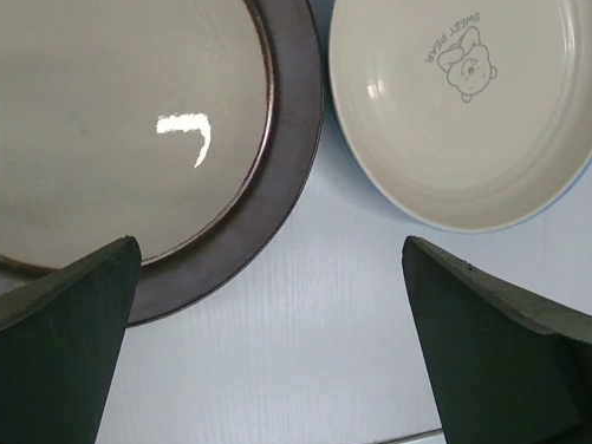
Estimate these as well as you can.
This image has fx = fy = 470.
Say how far the tool tip is from the cream plate at (477,44). (Unit: millimetres) Format: JSON
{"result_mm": 215}

